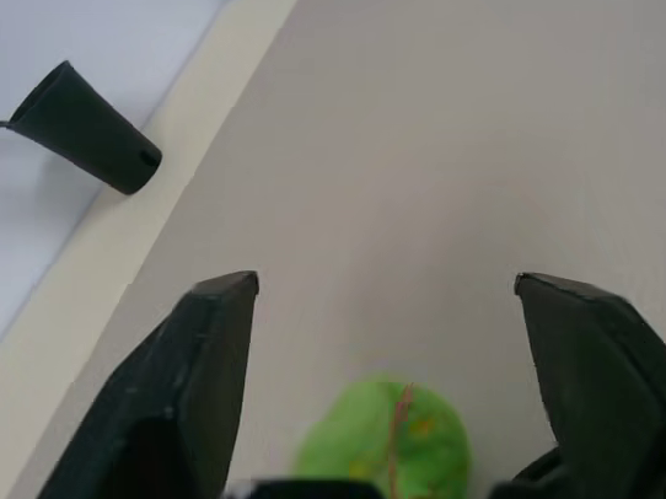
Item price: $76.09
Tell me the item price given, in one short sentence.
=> The item price is $76.09.
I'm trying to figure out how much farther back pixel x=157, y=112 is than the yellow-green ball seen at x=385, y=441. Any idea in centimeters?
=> 49.4 centimetres
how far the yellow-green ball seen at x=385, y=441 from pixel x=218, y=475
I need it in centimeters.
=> 11.9 centimetres
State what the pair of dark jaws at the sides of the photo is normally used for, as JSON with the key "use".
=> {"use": "gripping and picking up objects"}
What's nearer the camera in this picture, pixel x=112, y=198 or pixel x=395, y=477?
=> pixel x=395, y=477
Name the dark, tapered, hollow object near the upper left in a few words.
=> A dark cup-like container
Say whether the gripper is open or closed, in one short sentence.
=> The gripper is open.
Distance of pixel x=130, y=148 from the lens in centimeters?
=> 53.2 centimetres
